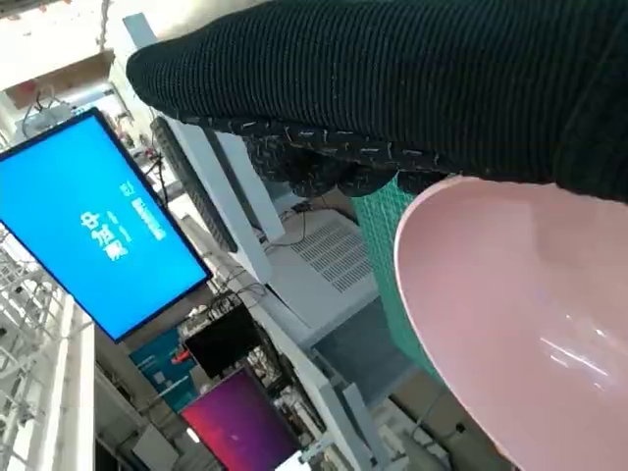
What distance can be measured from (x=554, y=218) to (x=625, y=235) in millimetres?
24

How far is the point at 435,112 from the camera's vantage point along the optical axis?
61mm

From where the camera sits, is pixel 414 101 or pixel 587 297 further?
pixel 587 297

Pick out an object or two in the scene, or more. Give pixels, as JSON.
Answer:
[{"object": "blue screen", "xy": [94, 236]}, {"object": "glove", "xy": [412, 89]}]

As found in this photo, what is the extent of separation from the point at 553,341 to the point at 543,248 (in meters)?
0.056

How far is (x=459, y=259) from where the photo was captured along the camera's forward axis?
183 mm

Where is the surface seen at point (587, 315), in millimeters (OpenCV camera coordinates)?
(127, 38, 182)

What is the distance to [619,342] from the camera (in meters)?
0.177

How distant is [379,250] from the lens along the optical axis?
0.403 m

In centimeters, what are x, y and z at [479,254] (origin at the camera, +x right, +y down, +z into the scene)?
(7.7, 1.0, 18.2)

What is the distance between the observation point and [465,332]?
204 mm

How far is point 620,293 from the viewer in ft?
0.531

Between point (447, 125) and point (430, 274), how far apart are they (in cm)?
13.5

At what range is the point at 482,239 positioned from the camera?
176mm

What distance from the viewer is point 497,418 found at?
0.673 ft

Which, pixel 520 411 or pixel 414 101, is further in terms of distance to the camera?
pixel 520 411

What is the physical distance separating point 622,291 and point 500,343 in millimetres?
62
